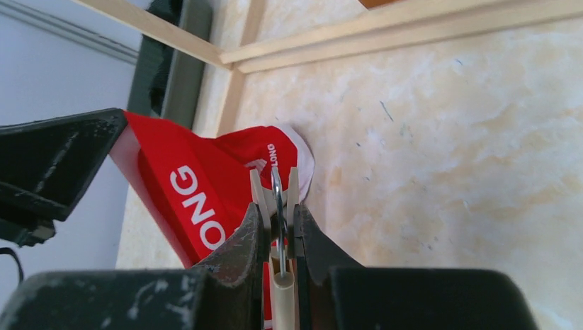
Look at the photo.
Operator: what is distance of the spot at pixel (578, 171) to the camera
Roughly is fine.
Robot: About 170mm from the camera.
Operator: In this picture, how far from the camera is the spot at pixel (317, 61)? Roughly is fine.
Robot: Looks like 349mm.
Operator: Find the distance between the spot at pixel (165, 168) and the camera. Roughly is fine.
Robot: Roughly 242mm.
